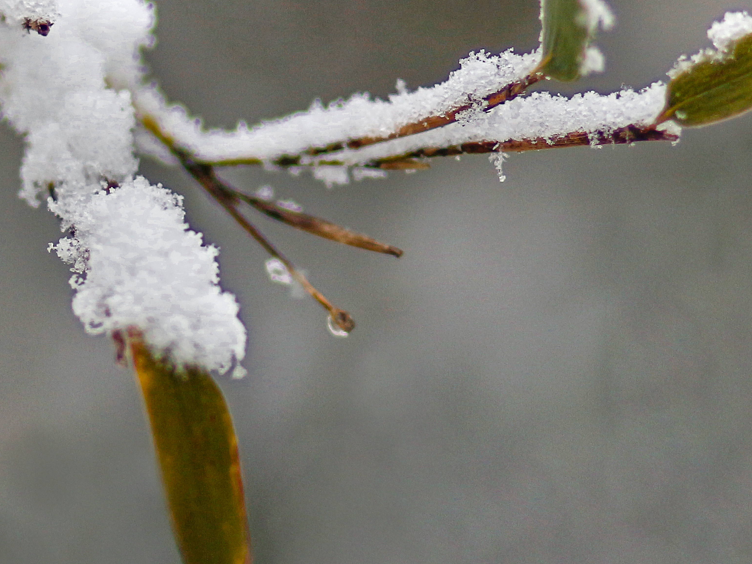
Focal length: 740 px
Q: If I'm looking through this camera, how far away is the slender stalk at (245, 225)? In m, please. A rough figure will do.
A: Approximately 0.08 m.
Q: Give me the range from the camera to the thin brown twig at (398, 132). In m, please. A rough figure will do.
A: Approximately 0.08 m.
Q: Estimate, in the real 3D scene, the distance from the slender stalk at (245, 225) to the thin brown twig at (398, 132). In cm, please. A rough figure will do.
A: Approximately 2 cm.
